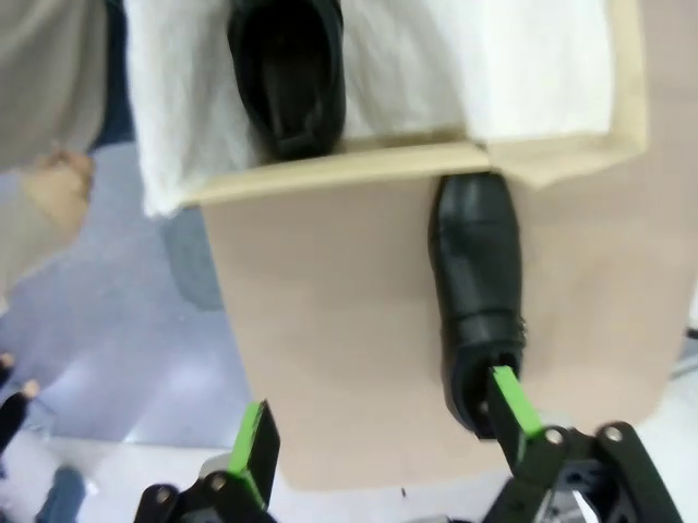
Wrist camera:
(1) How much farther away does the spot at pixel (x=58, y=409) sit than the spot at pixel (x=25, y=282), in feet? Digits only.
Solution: 1.0
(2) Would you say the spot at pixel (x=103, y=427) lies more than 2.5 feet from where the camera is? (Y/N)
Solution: Y.
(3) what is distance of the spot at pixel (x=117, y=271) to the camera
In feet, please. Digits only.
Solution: 4.2
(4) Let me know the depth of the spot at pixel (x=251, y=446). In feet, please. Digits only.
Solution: 0.3
